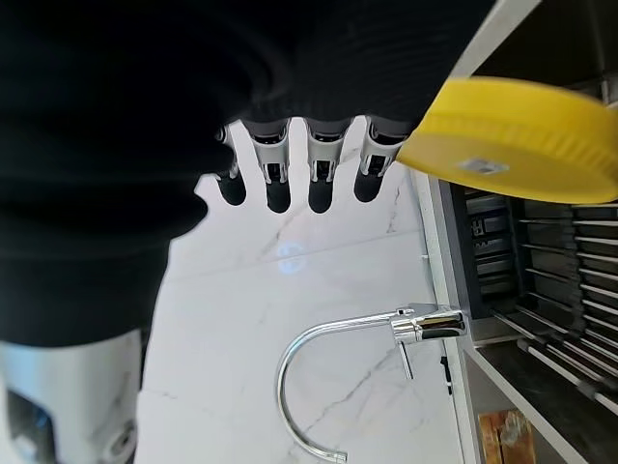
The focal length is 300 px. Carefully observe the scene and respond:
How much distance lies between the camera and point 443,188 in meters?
0.41

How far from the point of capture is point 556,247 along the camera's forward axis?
328 millimetres

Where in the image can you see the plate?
(526,140)

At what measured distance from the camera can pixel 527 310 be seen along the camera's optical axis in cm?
38.1

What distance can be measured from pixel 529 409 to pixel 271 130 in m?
0.39

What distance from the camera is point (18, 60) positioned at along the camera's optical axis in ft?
0.12

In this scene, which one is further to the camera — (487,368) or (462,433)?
(462,433)

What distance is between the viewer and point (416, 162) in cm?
29.9

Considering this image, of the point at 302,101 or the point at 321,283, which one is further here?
the point at 321,283

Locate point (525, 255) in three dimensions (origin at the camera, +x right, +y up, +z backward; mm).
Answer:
(286, -10, -380)

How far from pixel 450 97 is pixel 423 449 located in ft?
2.25

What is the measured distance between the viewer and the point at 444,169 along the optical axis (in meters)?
0.29

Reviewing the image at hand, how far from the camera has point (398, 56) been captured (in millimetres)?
62

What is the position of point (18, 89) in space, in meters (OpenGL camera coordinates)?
(-0.034, 0.020, -0.037)

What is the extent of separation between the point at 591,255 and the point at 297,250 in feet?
1.34

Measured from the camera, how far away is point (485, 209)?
387mm

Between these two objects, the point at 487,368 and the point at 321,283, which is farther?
the point at 321,283

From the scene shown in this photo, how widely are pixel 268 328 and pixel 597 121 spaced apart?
55.4 cm
